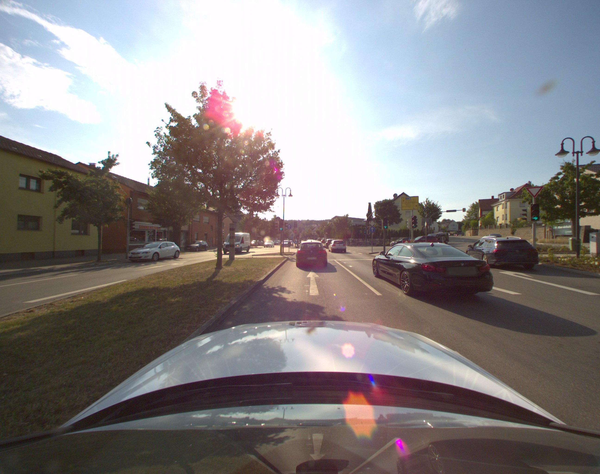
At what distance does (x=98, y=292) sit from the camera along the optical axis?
6.24 m

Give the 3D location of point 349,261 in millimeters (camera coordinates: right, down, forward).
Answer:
(3031, 1738, 15100)

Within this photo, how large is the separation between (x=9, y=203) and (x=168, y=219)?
34.1ft

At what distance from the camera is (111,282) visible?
826 centimetres

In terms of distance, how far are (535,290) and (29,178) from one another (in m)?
27.9

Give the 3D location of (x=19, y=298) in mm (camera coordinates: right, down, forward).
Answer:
(-7668, 1683, 6054)

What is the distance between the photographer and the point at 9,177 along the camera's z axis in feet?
47.5

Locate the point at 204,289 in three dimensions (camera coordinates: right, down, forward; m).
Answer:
(-2.90, 1.54, 6.57)

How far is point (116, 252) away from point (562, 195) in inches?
1592

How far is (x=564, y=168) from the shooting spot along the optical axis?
17.2m

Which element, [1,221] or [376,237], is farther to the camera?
[376,237]

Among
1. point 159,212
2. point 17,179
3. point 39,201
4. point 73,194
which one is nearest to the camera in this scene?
point 73,194

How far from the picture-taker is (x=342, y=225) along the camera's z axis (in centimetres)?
5382

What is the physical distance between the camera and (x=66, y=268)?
13029 millimetres

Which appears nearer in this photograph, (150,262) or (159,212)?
(150,262)

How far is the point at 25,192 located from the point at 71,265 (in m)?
6.55

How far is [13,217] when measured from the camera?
14696 mm

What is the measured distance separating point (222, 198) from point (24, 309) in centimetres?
706

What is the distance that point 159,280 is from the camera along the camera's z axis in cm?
792

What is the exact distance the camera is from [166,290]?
6383 millimetres

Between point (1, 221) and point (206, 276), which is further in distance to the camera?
point (1, 221)

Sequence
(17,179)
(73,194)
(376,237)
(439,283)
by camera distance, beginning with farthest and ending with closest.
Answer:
(376,237) > (17,179) > (73,194) > (439,283)

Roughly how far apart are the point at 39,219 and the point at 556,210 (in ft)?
126
